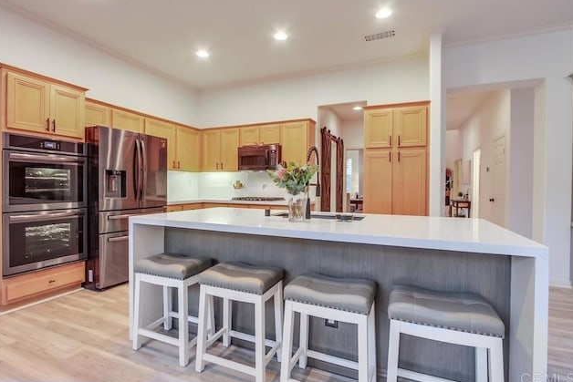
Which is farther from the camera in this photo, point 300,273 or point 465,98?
point 465,98

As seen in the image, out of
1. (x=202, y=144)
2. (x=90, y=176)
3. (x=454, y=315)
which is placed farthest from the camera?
(x=202, y=144)

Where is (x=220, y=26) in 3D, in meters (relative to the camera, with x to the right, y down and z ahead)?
(-0.80, -1.97, 3.61)

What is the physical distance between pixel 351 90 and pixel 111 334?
4373 millimetres

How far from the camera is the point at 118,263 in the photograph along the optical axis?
3.49 meters

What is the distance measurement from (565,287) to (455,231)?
3.14 metres

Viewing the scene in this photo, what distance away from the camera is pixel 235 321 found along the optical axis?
2.22 m

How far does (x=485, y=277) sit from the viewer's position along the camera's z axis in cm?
159

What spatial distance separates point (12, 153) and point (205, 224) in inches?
88.2

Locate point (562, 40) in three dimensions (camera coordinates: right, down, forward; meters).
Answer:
(3.26, -1.78, 3.56)

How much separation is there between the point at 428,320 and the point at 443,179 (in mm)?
3018

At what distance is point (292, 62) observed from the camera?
4.64 metres

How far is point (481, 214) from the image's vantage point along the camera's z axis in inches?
276

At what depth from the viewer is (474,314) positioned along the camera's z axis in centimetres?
130

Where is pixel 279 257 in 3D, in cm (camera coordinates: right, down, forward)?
(-5, 46, 206)

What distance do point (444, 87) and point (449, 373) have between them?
11.6 feet

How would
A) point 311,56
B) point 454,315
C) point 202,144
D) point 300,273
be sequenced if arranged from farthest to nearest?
point 202,144
point 311,56
point 300,273
point 454,315

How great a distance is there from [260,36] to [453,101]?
4.78 metres

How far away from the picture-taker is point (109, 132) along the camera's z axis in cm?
340

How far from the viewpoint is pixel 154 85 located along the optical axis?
5033 millimetres

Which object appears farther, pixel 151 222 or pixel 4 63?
pixel 4 63

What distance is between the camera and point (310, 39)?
3906mm

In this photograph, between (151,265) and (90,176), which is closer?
(151,265)
